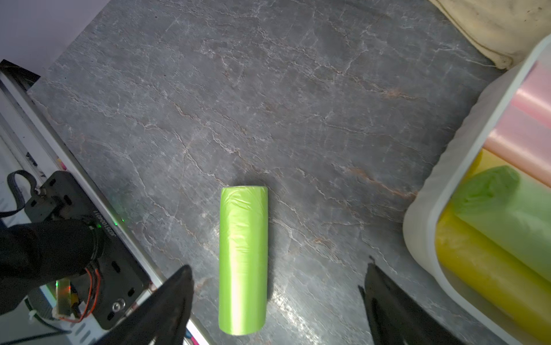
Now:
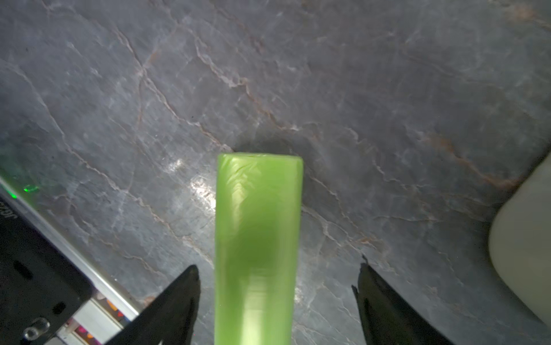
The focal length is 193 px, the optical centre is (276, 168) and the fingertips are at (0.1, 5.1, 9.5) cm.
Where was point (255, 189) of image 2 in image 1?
[238, 205]
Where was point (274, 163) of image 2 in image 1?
[250, 190]
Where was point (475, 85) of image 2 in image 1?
[373, 135]
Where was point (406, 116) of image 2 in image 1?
[332, 158]
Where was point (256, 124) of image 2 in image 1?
[245, 171]
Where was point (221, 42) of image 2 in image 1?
[225, 131]
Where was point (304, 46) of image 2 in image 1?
[268, 127]
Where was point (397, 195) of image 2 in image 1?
[335, 208]
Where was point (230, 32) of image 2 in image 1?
[229, 126]
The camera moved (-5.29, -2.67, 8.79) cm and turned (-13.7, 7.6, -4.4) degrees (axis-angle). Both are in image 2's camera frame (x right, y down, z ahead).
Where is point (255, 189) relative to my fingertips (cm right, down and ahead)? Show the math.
In image 1: (238, 205)
Lens distortion: small
Corrected for the turn = (238, 205) rotated by (13.7, -7.6, 4.4) degrees = (210, 155)
Shift in x = 210 − 255 = -45 px
Pixels from centre = 210 − 276 = -66 px
Depth = (focal length × move right − pixels from centre × move ahead) / shift = (193 × (-5.29) − (-66) × 8.79) / (-45) = (-1020.97 − (-580.14)) / (-45) = -440.83 / (-45) = 9.8 cm
Right of the camera = (x − centre x) × depth / focal length = (255 − 276) × 9.8 / 193 = -1.1 cm
Down from the camera = (y − centre y) × depth / focal length = (189 − 168) × 9.8 / 193 = 1.1 cm
From the fingertips = (right, down, depth) − fingertips = (-1.1, 1.1, 9.8) − (0.1, 5.1, 9.5) = (-1.2, -4.0, 0.3) cm
Between the fingers? no
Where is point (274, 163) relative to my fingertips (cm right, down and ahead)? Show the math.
In image 1: (250, 190)
Lens distortion: small
Corrected for the turn = (250, 190) rotated by (13.7, -7.6, 4.4) degrees = (223, 140)
Shift in x = 223 − 274 = -51 px
Pixels from centre = 223 − 276 = -53 px
Depth = (focal length × move right − pixels from centre × move ahead) / shift = (193 × (-5.29) − (-53) × 8.79) / (-51) = (-1020.97 − (-465.87)) / (-51) = -555.1 / (-51) = 10.9 cm
Right of the camera = (x − centre x) × depth / focal length = (274 − 276) × 10.9 / 193 = -0.1 cm
Down from the camera = (y − centre y) × depth / focal length = (163 − 168) × 10.9 / 193 = -0.3 cm
From the fingertips = (right, down, depth) − fingertips = (-0.1, -0.3, 10.9) − (0.1, 5.1, 9.5) = (-0.2, -5.4, 1.4) cm
Between the fingers? no
